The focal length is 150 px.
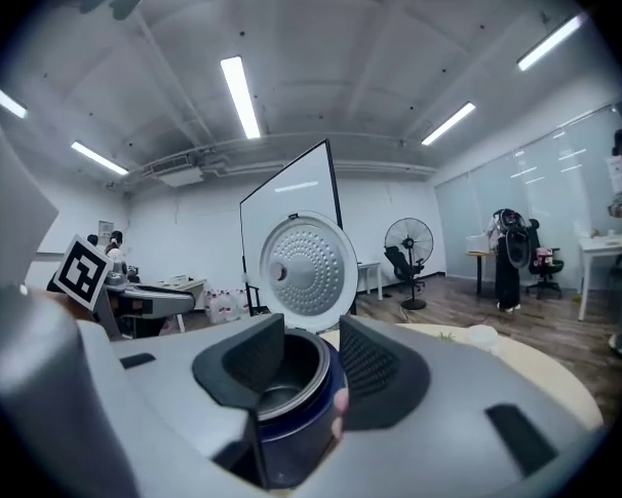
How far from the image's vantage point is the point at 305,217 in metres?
0.333

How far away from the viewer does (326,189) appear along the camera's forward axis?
74.4 centimetres

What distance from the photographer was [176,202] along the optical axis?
284.1 cm

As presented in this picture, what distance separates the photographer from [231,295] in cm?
260.4

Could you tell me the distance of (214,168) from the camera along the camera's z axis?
8.056ft

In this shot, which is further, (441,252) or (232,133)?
(441,252)

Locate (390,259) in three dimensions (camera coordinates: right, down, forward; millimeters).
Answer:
(1629, 223, 2967)

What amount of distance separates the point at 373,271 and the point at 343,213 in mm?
1437

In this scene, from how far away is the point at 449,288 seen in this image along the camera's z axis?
2.472m

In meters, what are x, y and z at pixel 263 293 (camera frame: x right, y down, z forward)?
(-0.126, 0.118, 0.395)

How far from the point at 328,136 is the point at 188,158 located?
9.179 feet

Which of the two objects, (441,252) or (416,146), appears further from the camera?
(441,252)

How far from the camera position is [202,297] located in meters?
2.812

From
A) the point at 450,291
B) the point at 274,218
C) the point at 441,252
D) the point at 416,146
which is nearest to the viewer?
the point at 274,218

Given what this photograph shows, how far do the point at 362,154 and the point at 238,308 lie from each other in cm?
416.2

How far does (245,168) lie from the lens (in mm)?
2565

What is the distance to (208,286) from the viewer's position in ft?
9.330

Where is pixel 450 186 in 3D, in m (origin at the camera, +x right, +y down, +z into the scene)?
(3.347, -1.466, 2.777)

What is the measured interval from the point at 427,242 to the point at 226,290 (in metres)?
3.687

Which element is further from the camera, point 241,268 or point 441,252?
point 441,252

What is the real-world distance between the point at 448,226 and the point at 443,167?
4.830ft

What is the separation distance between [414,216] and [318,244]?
402.8cm

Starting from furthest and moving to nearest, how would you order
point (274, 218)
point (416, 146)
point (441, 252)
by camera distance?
point (441, 252) > point (416, 146) > point (274, 218)
